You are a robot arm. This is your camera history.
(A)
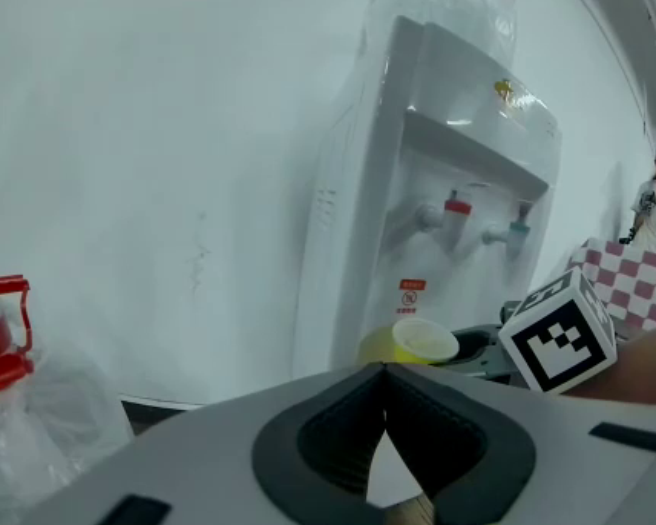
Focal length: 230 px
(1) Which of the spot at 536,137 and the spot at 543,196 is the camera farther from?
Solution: spot at 543,196
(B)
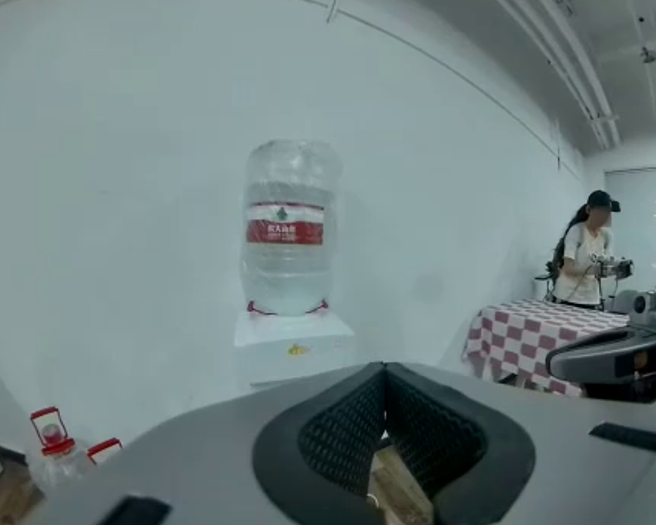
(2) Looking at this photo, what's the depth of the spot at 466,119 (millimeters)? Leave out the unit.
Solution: 973
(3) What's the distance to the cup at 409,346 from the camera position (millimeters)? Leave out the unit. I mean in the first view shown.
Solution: 208
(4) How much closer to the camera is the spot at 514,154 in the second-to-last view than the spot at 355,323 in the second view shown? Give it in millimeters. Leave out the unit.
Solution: 689
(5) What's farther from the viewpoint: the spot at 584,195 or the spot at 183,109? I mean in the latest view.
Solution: spot at 584,195
